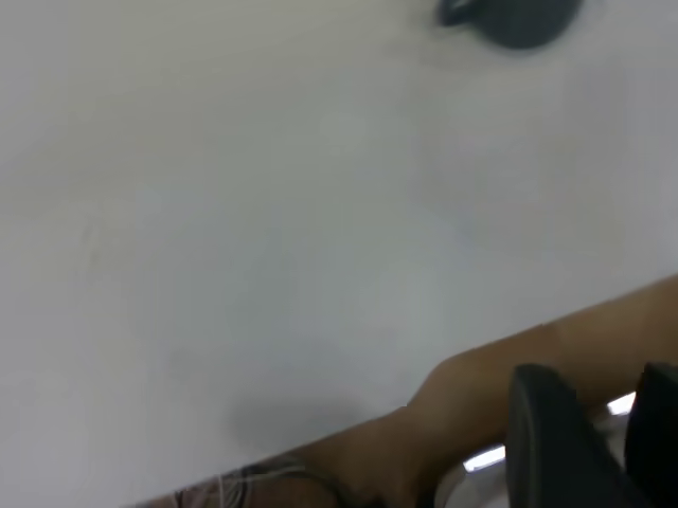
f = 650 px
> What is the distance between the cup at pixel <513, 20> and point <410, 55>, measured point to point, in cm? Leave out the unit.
9.1
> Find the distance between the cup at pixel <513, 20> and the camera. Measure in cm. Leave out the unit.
56.3
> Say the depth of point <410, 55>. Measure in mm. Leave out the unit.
573
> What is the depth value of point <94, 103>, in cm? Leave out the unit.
56.5
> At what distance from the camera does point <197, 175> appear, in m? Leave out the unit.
0.555
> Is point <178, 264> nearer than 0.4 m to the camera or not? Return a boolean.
False
